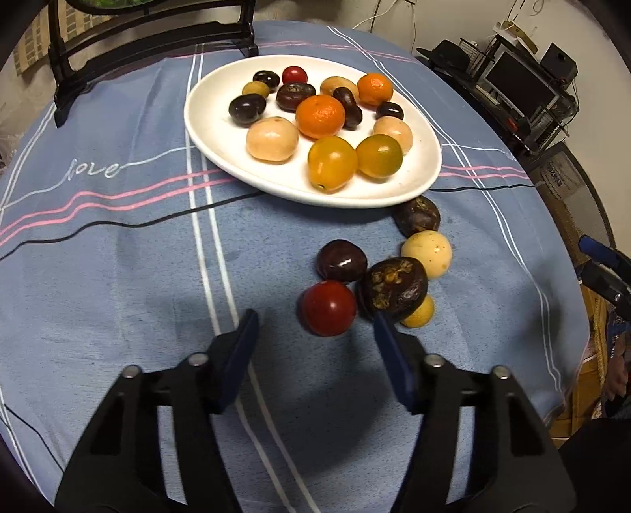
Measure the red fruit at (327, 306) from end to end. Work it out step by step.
Actual size ≈ 3.2 cm
Endpoints: (322, 281), (334, 335)
Size in the image = √((334 − 322)² + (335 − 281)²) = 55 px
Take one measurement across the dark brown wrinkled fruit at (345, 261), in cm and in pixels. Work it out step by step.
Actual size ≈ 3.2 cm
Endpoints: (316, 261), (366, 261)
Size in the image = 366 − 316 = 50 px
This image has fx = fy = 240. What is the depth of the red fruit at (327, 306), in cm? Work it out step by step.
Depth = focal length × actual size ÷ size in the image = 240 × 3.2 ÷ 55 = 14.0 cm
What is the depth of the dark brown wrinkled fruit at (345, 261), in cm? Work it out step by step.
Depth = focal length × actual size ÷ size in the image = 240 × 3.2 ÷ 50 = 15.4 cm
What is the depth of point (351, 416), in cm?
12.2
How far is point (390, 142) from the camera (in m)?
0.18
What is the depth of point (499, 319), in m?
0.17
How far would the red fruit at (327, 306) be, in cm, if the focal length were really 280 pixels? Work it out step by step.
Depth = focal length × actual size ÷ size in the image = 280 × 3.2 ÷ 55 = 16.3 cm
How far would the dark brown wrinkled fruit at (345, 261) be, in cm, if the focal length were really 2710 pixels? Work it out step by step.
Depth = focal length × actual size ÷ size in the image = 2710 × 3.2 ÷ 50 = 173.4 cm
